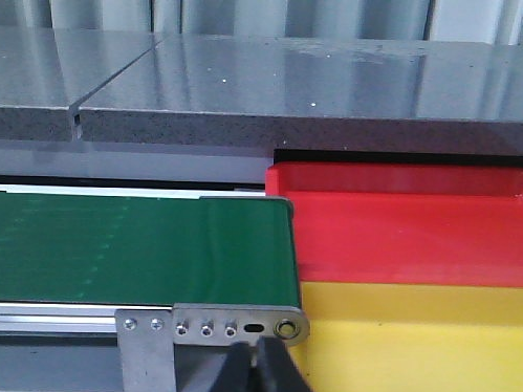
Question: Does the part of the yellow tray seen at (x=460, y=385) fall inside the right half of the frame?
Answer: yes

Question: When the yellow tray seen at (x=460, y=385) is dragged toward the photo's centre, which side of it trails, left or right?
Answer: right

